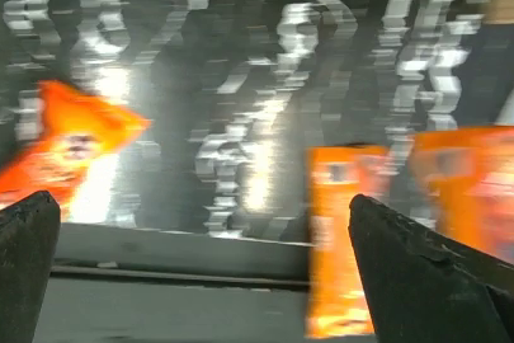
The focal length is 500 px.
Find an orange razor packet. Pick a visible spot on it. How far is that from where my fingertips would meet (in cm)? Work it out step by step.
Where the fingertips would meet: at (207, 210), depth ≈ 14.9 cm
Orange razor packet: at (343, 173), depth ≈ 43.1 cm
Ahead = object depth - fingertip depth = 43.1 - 14.9 = 28.2 cm
Right of the fingertips ≈ 11.5 cm
Down from the fingertips ≈ 0.5 cm
Straight-line distance = √(ahead² + right² + down²) = √(28.2² + 11.5² + 0.5²) = 30.5 cm
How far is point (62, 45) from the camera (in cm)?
34.4
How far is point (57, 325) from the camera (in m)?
0.373
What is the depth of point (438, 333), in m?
0.097
